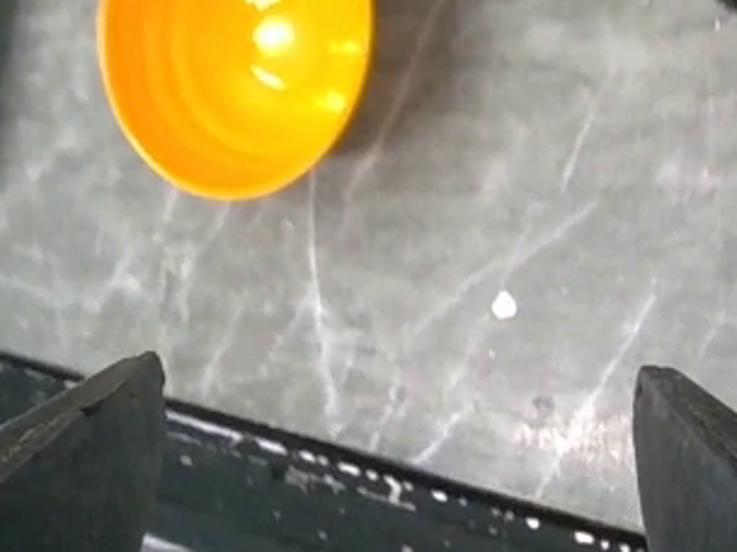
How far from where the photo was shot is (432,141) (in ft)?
1.349

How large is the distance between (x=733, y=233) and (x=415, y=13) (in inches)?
5.85

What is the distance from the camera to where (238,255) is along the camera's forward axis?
466mm

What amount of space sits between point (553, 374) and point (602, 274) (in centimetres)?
4.3

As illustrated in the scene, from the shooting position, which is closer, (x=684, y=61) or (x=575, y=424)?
(x=684, y=61)

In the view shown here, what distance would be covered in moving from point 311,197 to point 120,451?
31.8 centimetres

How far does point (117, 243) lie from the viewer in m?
0.502

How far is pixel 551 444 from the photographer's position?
1.308 ft

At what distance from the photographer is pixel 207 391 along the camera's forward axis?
48.3cm

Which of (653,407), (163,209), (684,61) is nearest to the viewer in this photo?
(653,407)

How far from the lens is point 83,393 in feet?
0.417

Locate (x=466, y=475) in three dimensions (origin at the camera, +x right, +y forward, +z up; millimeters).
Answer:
(40, 419, -79)

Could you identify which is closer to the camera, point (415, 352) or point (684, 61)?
point (684, 61)

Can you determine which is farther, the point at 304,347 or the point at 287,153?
the point at 304,347

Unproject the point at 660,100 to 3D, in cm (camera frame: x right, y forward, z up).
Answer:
(10.3, 36.3, 6.2)

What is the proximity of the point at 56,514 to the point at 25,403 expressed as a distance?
46.0cm

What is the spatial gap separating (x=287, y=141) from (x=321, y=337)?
3.39 inches

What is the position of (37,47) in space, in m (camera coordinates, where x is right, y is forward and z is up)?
(-0.159, 0.516, 0.111)

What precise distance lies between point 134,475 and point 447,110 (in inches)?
11.45

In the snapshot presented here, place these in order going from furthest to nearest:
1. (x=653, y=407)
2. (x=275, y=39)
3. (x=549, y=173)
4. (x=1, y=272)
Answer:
(x=1, y=272)
(x=275, y=39)
(x=549, y=173)
(x=653, y=407)

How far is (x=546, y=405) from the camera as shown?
1.308 ft

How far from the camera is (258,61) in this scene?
1.392 feet

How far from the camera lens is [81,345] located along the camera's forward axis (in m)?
0.523
